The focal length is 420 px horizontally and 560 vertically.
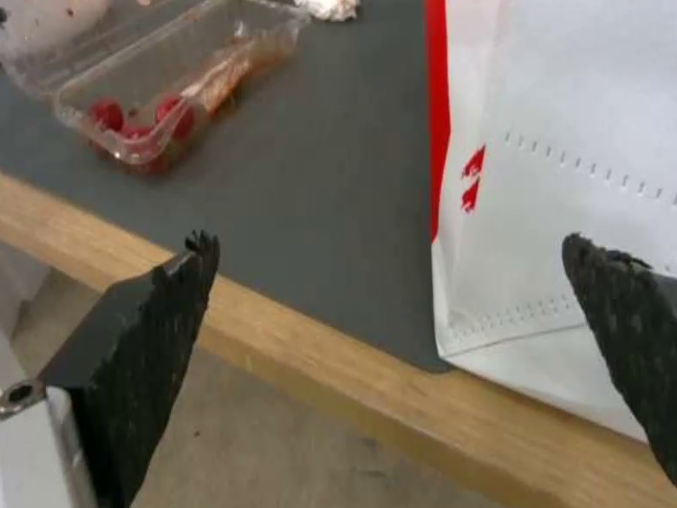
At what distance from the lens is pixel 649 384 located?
3.54 inches

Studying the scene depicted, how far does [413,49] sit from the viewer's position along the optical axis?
0.415 metres

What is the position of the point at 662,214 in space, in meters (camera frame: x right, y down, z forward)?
(0.107, -0.010, 0.132)

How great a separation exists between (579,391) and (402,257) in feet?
0.366

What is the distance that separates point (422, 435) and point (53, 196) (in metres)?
0.282

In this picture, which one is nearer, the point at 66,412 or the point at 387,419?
the point at 66,412

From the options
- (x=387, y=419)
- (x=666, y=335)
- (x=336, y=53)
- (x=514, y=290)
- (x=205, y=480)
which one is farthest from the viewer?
(x=205, y=480)

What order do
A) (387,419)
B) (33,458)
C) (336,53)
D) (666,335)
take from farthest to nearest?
(336,53) → (387,419) → (666,335) → (33,458)

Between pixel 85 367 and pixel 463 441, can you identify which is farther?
pixel 463 441

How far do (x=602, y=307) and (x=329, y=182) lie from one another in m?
0.215

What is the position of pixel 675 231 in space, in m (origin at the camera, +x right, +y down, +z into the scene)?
(0.111, -0.005, 0.132)

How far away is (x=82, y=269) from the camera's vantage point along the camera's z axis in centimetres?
27.4

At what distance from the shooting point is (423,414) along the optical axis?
0.199 metres

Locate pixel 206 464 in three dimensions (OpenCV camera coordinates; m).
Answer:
(-0.302, 0.364, 0.986)

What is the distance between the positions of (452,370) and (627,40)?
131mm

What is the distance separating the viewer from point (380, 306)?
0.236 meters

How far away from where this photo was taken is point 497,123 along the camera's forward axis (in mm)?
153

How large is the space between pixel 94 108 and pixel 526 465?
1.122ft

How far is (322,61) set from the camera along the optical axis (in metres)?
0.404

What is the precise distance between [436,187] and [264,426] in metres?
0.910

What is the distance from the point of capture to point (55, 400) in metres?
0.072

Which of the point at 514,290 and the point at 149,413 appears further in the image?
the point at 514,290

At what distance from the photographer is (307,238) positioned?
0.886 feet
